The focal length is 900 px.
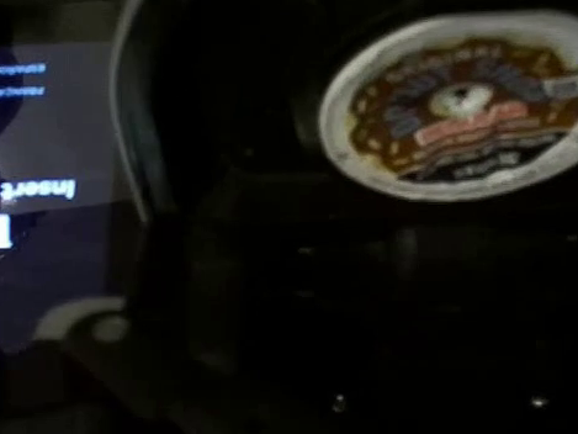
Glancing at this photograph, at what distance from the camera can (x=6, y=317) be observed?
20.0cm

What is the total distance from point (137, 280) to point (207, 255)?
0.057 metres

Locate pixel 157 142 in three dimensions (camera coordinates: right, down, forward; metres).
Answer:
(-0.023, -0.013, 0.154)

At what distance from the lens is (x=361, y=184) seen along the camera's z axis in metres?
0.166

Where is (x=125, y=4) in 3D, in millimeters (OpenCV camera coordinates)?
(-23, -30, 126)

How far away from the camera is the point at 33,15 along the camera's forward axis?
0.800ft

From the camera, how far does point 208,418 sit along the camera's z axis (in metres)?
0.093

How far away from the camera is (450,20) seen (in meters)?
0.128

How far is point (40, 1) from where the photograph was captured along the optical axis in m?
0.246

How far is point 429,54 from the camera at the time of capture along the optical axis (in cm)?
13.6

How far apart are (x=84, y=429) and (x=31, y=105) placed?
5.24 inches

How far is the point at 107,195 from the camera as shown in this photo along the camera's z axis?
0.216 m

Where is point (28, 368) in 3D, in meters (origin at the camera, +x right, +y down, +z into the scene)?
(-0.034, 0.019, 0.116)

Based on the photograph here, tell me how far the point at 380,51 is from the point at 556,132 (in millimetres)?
41

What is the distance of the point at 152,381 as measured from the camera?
0.105 metres

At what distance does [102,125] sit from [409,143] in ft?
0.319
